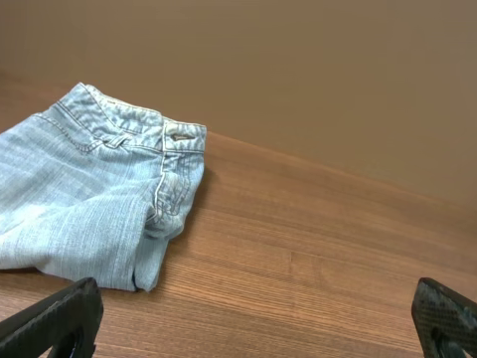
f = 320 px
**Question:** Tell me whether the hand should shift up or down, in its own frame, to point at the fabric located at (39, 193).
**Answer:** down

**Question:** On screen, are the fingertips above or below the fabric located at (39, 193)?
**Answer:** below

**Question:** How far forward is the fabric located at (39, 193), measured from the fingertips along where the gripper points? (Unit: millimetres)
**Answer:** 203 millimetres

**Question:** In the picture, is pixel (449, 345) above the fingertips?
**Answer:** no

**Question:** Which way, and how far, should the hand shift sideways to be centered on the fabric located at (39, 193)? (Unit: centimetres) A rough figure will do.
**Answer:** 22 centimetres to the left

